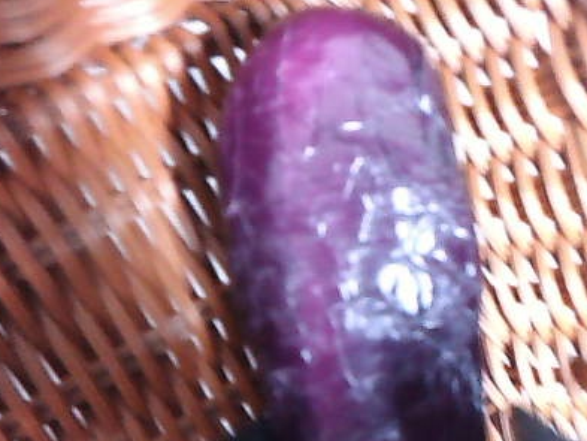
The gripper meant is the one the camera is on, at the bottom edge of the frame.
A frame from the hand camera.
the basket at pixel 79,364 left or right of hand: Left.
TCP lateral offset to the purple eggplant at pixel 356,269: Left by 5 millimeters.
